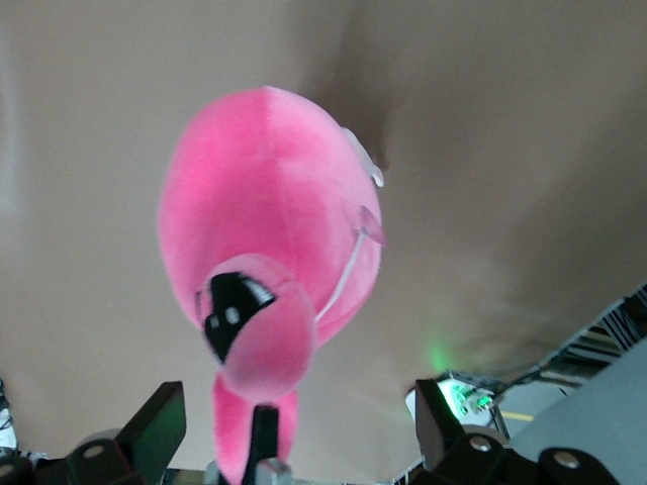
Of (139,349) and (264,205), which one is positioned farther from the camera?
(139,349)

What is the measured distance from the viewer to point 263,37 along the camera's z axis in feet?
1.50

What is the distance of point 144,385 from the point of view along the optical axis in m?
0.94

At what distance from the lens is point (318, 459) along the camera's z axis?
127.5 cm

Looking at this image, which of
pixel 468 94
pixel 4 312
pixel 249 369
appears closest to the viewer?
pixel 249 369

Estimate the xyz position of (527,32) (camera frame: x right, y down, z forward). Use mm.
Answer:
(239, -251, 461)

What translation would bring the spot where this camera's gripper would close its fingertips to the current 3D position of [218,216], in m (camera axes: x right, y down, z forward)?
(-0.064, -0.079, 0.109)

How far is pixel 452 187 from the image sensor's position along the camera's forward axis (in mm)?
599

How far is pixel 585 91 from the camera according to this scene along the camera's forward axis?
507 millimetres

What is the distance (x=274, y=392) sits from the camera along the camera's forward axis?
226 mm

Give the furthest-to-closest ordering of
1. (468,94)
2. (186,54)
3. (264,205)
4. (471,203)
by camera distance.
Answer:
(471,203)
(468,94)
(186,54)
(264,205)

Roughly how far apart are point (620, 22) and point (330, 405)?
3.169ft

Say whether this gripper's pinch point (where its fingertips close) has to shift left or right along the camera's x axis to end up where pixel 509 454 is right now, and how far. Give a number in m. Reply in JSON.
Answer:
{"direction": "right", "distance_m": 0.060}

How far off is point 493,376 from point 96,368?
947 millimetres

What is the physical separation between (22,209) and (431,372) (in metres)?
0.88

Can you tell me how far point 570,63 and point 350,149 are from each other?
37.3cm

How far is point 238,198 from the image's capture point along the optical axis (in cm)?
27.0

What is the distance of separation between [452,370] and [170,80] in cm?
84.8

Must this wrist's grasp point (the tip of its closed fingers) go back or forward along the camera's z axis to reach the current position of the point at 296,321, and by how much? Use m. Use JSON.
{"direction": "forward", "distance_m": 0.064}

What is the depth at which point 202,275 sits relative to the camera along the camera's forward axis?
27.7 cm

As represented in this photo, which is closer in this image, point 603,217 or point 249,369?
point 249,369

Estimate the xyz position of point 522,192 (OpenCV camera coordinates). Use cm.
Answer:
(30.6, -8.1, 60.7)

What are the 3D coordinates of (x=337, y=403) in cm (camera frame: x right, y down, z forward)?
(3.0, 42.3, 103.4)

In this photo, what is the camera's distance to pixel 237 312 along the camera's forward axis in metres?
0.23

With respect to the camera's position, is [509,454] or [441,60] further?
[441,60]

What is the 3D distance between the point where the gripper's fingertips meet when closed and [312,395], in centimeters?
90.2

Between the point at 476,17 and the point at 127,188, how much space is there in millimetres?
523
